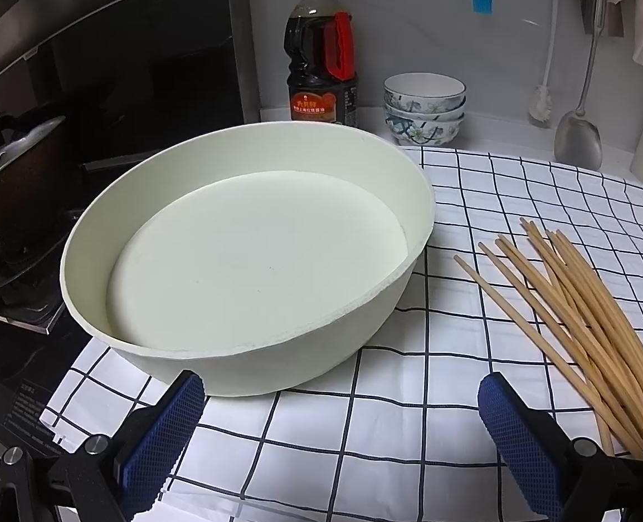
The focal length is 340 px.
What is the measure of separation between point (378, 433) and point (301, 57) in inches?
16.95

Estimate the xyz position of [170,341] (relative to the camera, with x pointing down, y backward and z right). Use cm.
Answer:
(5.4, -21.2, -10.4)

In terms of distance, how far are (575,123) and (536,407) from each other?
44.0cm

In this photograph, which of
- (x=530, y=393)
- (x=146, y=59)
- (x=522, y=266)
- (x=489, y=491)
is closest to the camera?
(x=489, y=491)

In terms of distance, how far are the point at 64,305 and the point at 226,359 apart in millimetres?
259

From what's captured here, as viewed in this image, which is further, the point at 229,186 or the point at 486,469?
the point at 229,186

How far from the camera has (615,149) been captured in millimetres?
445

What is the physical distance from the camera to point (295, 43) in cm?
37.8

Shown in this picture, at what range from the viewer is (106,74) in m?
0.433

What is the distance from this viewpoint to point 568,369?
0.187 m

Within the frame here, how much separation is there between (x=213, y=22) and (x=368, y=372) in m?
0.476

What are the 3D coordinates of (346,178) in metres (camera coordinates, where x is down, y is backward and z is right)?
(-0.085, -0.344, 0.025)

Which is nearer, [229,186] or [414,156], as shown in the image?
[229,186]

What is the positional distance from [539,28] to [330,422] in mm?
594

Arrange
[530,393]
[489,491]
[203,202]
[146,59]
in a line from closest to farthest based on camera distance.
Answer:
[489,491]
[530,393]
[203,202]
[146,59]

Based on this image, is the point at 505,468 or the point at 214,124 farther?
the point at 214,124

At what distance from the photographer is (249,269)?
0.852ft

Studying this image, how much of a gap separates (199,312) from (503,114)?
0.540 m

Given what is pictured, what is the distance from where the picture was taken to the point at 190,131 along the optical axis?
1.638 ft

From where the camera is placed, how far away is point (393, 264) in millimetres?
255

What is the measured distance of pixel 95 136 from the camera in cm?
51.8

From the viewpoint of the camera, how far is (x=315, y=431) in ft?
0.592

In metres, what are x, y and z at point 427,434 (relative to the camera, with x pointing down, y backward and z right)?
(0.101, -0.174, 0.061)
